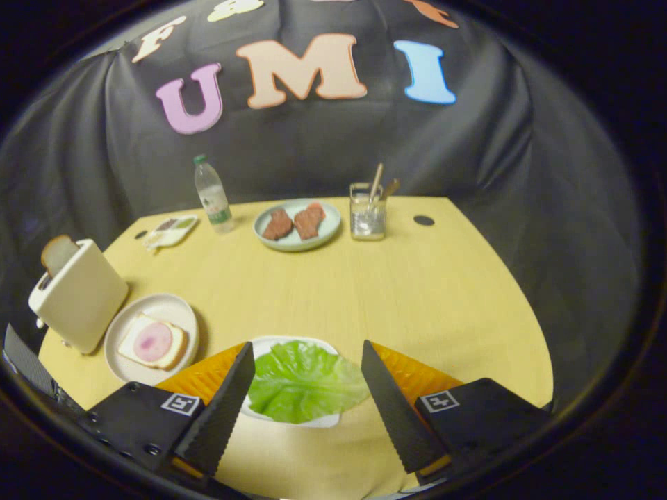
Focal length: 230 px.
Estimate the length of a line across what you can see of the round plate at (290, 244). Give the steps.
Physical size ≈ 21.3 cm
Edge pixels: (253, 225), (339, 225)
Apparent size = 339 − 253 = 86 px
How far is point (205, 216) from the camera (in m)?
0.697
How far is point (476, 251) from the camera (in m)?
0.438
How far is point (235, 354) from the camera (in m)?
0.123
